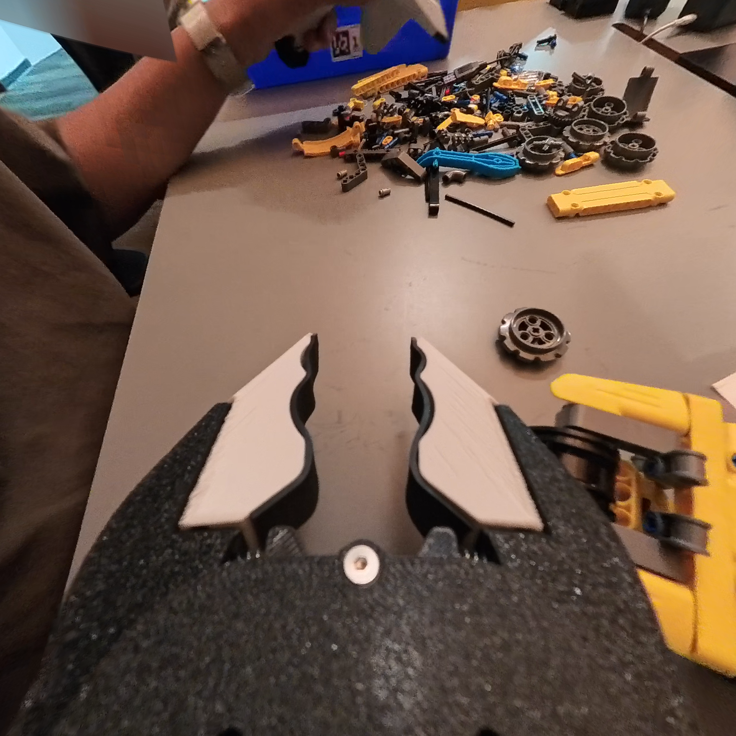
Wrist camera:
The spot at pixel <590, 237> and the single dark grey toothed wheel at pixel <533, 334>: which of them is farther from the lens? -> The spot at pixel <590, 237>
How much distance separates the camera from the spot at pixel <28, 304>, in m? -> 0.191 m
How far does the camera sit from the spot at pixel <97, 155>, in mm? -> 287 mm
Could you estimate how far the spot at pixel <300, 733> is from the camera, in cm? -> 3.7 cm
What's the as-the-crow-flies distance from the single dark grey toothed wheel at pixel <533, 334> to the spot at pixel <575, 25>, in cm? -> 55.3 cm
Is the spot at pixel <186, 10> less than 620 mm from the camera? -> Yes
